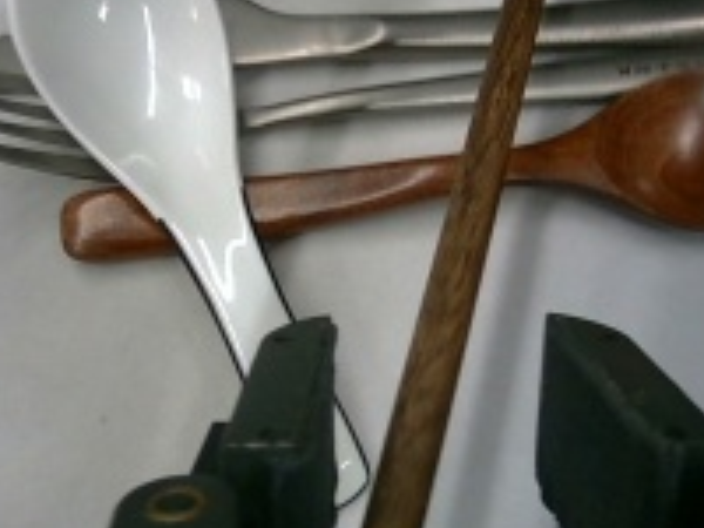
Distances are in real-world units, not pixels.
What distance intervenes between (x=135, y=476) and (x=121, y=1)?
3.94 inches

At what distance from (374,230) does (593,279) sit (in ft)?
0.167

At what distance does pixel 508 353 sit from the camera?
0.167 m

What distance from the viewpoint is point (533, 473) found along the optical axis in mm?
159

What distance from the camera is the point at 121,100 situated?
166mm

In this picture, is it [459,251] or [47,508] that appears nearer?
[459,251]

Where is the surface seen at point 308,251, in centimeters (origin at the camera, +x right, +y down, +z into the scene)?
(-1.0, -0.3, 17.3)

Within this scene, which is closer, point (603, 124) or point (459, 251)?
point (459, 251)

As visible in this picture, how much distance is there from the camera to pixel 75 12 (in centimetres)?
16.6

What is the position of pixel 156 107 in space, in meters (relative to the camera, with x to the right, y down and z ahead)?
(-0.041, -0.033, 0.166)

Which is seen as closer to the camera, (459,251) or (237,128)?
(459,251)

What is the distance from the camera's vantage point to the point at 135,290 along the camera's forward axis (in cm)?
16.9

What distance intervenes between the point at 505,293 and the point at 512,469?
0.128 feet

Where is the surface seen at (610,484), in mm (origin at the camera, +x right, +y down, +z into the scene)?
(28, 24, 79)

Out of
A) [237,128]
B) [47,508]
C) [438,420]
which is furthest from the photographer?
[237,128]

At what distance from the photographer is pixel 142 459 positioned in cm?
15.7

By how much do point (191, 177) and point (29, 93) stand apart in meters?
0.051

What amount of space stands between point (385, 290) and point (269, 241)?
2.8cm

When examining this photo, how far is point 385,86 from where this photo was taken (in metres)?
0.183

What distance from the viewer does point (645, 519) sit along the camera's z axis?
7.1 cm

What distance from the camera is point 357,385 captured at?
163mm

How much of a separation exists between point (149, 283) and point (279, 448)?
0.108 metres

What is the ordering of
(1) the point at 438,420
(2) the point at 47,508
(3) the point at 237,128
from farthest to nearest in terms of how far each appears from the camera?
(3) the point at 237,128 > (2) the point at 47,508 > (1) the point at 438,420
